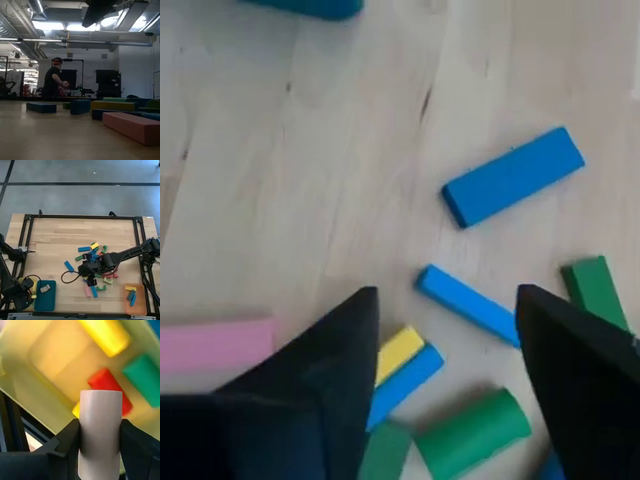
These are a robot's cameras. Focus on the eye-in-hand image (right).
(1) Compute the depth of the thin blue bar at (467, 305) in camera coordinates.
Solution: 25.1 centimetres
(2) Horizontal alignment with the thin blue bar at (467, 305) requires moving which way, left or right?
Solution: right
